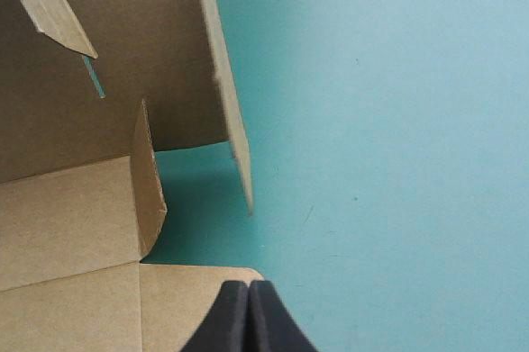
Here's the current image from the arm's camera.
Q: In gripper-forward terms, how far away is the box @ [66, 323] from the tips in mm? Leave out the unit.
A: 172
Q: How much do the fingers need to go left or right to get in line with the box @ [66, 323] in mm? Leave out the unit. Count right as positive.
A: -131
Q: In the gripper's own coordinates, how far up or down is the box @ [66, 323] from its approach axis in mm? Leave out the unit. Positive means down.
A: 132
